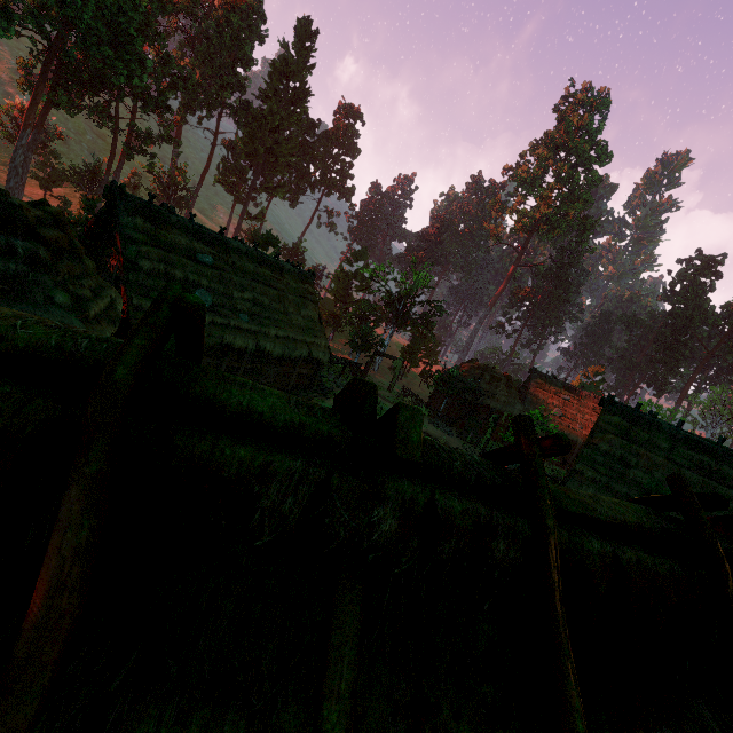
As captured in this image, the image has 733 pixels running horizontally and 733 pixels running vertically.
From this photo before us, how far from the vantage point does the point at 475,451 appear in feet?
96.8

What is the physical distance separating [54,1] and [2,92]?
38222 millimetres

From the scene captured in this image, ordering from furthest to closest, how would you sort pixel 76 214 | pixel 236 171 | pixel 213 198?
pixel 213 198 → pixel 236 171 → pixel 76 214

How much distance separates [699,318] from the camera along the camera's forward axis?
61.1 metres

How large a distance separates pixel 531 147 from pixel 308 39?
4061cm

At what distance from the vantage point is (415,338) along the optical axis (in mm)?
47719

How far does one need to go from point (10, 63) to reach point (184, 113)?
111ft

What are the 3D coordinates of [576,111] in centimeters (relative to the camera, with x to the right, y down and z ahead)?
(3546, -4300, 6184)

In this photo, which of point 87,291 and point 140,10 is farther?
point 140,10

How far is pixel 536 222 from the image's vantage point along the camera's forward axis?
63312 millimetres

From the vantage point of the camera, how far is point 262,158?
5103cm

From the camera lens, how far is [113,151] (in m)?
37.3

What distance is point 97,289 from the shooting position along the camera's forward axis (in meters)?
12.2

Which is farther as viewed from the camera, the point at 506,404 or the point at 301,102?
the point at 301,102

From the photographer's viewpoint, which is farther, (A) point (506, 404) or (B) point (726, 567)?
(A) point (506, 404)

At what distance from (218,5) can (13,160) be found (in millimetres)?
30716

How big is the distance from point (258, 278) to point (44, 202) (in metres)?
10.9

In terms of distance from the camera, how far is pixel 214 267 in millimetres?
18547

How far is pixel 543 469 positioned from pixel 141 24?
5124cm

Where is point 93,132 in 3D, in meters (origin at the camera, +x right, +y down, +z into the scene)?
(-43.76, -37.52, 58.72)

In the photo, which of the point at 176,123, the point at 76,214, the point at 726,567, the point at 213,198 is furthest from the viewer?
the point at 213,198

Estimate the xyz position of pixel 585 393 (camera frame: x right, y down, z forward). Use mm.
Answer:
(22946, 2816, 38344)

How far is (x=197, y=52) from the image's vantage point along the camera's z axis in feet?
147
